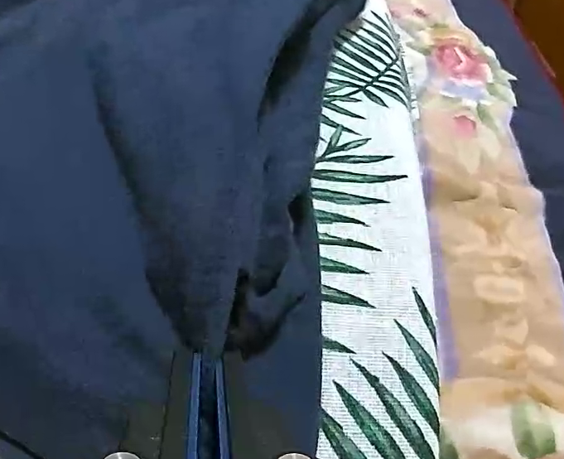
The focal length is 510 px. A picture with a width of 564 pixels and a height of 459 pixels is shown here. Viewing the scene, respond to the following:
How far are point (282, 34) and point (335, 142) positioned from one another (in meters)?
0.054

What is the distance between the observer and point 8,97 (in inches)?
7.00

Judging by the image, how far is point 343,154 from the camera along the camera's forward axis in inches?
8.16

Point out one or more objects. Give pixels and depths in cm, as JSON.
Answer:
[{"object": "floral blanket", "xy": [483, 202], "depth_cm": 57.7}]

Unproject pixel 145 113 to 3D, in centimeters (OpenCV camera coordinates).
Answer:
(-4.7, -4.1, 17.4)

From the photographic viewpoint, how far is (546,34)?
1621mm

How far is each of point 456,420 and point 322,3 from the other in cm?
34.1

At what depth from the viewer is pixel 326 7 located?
0.261m

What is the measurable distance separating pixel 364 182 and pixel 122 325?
10.9cm

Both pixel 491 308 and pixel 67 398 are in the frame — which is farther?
pixel 491 308

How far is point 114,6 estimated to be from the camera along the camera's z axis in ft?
0.718

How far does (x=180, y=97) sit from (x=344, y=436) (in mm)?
127

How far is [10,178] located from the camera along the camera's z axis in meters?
0.154

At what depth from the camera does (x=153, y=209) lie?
15.4 cm

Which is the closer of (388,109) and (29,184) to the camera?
(29,184)

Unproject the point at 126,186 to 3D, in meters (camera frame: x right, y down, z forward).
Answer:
(-0.049, -0.014, 0.160)

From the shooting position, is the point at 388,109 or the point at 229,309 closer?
the point at 229,309

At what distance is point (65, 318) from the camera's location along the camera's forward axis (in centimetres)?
13.0
